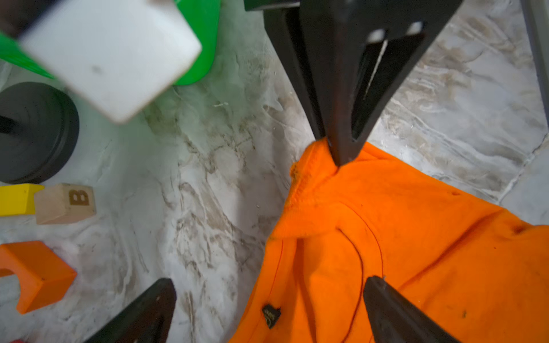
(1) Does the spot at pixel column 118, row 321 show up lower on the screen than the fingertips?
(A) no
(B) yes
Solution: (B)
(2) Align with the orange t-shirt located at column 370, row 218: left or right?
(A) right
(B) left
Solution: (A)
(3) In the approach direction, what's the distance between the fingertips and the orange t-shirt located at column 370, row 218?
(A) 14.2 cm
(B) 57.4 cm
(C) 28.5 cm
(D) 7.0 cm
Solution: (D)
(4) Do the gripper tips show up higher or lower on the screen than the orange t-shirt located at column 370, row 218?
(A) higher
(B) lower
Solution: (B)
